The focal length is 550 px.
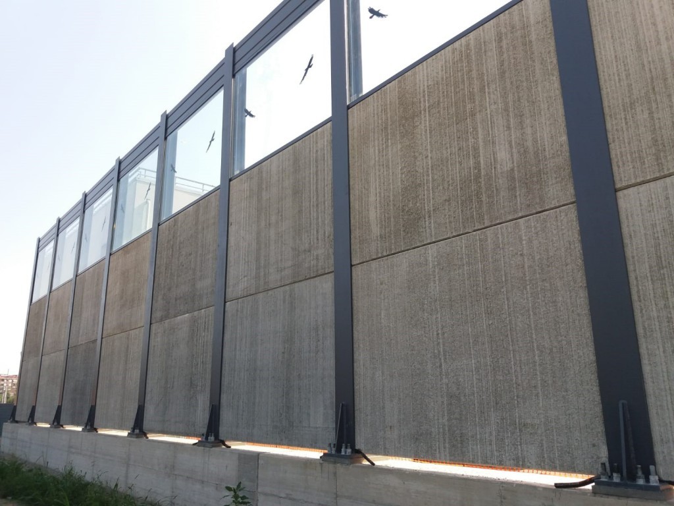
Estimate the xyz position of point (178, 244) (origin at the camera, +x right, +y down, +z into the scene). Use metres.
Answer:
(-3.46, -0.19, 12.09)

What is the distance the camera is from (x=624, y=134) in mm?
4969

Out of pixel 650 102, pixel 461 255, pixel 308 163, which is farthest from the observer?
pixel 308 163

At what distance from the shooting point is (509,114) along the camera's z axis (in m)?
5.96

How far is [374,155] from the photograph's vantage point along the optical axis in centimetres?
749

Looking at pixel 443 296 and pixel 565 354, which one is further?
pixel 443 296

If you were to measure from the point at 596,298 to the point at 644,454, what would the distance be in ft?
4.30

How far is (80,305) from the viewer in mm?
17734

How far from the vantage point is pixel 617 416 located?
15.2 feet

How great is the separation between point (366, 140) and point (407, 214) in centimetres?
145

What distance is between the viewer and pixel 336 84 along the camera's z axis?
8.34m

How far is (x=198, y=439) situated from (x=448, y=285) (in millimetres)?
6527

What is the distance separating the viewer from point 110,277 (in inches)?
612

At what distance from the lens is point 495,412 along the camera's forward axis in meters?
5.47

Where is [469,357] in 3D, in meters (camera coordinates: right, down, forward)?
(1.39, 1.09, 5.79)

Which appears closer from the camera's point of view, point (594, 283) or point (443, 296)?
point (594, 283)

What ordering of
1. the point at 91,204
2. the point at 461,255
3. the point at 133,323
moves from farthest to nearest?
the point at 91,204 → the point at 133,323 → the point at 461,255

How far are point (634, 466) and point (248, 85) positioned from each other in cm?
900

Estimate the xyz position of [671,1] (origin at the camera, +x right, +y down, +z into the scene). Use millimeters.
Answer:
(2979, -2239, 4934)

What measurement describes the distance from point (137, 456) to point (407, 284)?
7.72m

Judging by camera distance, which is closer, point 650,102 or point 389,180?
point 650,102

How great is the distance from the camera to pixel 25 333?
2431 cm

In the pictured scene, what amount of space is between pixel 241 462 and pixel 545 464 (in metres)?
4.83
